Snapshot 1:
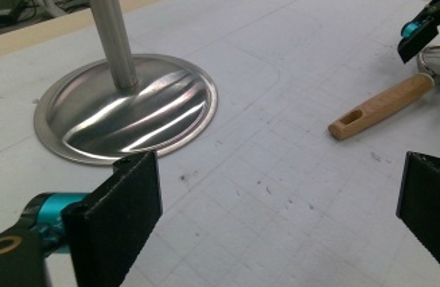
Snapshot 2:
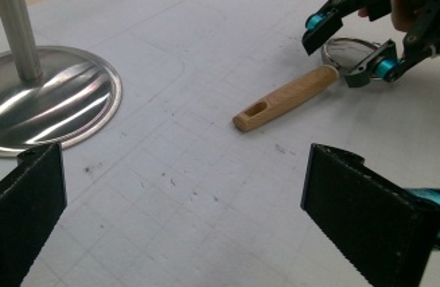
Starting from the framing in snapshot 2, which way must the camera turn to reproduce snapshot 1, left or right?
left
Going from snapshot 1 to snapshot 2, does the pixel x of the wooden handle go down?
yes
